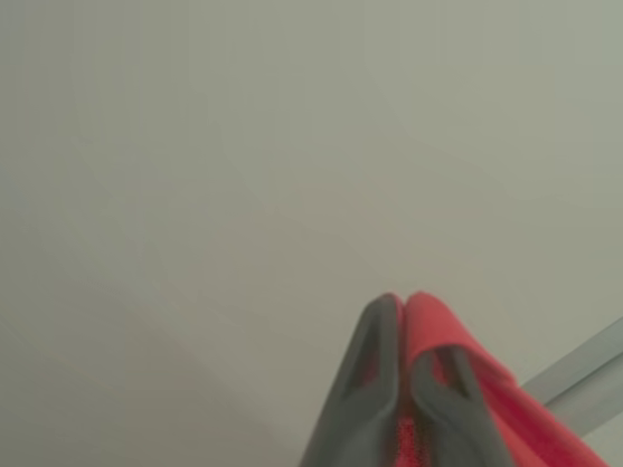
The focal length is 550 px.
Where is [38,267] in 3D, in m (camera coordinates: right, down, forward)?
(-0.125, 0.016, 0.281)

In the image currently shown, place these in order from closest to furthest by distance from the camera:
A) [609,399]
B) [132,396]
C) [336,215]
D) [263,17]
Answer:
[263,17]
[336,215]
[132,396]
[609,399]

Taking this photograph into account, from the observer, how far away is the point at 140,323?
11.61 inches

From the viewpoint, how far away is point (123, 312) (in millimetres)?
292

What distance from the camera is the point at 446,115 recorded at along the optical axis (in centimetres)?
26.6

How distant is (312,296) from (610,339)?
0.198 metres

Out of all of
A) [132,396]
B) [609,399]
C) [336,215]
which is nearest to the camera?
[336,215]

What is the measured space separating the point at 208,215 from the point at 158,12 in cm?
9.3

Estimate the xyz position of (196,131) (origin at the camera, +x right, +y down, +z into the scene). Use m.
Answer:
(-0.051, -0.046, 0.262)

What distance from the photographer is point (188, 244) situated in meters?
0.281

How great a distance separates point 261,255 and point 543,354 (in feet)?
0.610

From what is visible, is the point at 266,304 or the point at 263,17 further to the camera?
the point at 266,304

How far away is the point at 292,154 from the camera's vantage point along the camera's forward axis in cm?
26.7

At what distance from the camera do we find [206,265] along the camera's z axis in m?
0.286

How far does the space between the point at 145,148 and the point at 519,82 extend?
17.9 centimetres

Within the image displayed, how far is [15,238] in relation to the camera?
275mm

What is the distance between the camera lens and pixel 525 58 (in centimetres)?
25.8

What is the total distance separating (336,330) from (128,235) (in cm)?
11.5

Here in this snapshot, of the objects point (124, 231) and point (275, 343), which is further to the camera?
point (275, 343)

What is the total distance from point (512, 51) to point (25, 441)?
0.321 metres

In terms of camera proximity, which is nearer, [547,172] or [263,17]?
[263,17]

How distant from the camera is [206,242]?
281 millimetres

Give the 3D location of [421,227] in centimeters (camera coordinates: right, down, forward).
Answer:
(5.7, -0.3, 28.7)
